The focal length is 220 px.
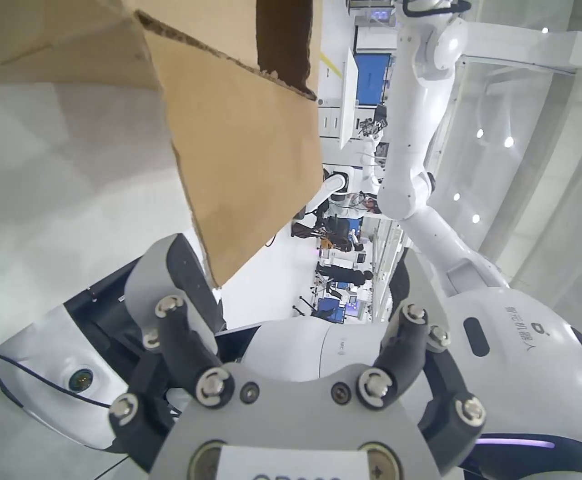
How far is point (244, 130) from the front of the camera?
145 millimetres

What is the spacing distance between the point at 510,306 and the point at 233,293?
174.8cm

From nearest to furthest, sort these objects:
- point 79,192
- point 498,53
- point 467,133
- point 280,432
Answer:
point 280,432
point 79,192
point 498,53
point 467,133

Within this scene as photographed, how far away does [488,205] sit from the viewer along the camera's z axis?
16.654 ft

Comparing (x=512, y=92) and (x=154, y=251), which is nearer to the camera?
(x=154, y=251)

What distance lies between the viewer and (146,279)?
82mm

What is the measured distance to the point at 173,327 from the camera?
0.238 feet

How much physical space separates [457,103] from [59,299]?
735.2 centimetres

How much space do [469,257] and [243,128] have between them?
1.875 ft

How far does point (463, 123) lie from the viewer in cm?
526.3

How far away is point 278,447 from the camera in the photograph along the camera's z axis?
0.050 metres

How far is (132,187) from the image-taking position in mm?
244

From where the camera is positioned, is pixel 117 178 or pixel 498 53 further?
pixel 498 53

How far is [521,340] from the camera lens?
26.6 cm

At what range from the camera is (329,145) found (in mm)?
2908

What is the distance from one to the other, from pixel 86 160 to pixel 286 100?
0.199 metres

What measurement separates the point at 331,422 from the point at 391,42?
655.6cm

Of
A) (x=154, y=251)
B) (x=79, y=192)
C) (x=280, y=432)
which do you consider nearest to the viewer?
(x=280, y=432)

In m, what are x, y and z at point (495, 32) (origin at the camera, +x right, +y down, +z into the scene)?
(3.649, -3.816, 3.391)

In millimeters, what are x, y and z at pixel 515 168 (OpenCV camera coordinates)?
(4728, -1551, 4353)

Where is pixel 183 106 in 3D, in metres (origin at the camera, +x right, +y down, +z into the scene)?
(-0.052, -0.062, 0.097)

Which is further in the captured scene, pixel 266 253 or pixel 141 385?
pixel 266 253

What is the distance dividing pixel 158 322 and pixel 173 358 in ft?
0.050
